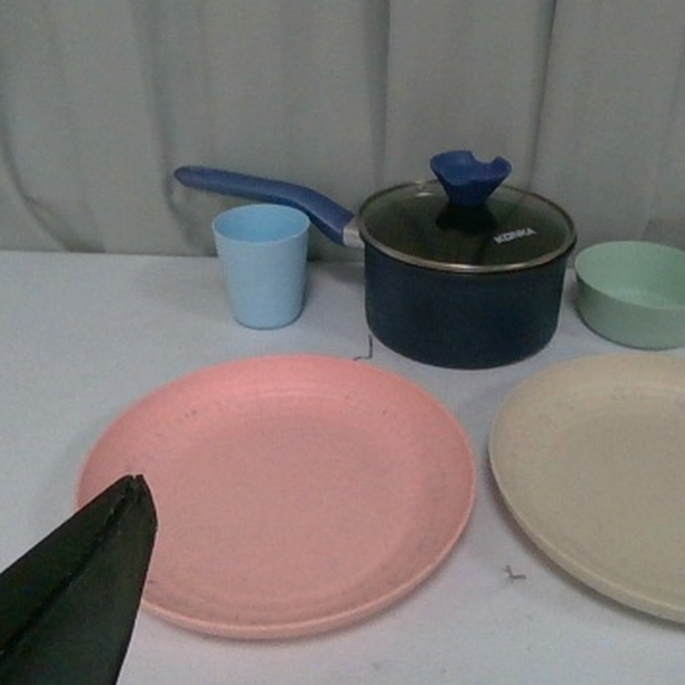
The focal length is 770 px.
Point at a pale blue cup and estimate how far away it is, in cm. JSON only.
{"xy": [259, 238], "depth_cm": 63.5}
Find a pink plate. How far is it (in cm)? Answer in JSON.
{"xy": [311, 479], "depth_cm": 46.9}
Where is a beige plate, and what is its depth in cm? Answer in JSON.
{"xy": [645, 469], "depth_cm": 48.0}
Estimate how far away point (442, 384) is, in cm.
56.6
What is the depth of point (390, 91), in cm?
61.9
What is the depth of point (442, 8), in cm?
57.9
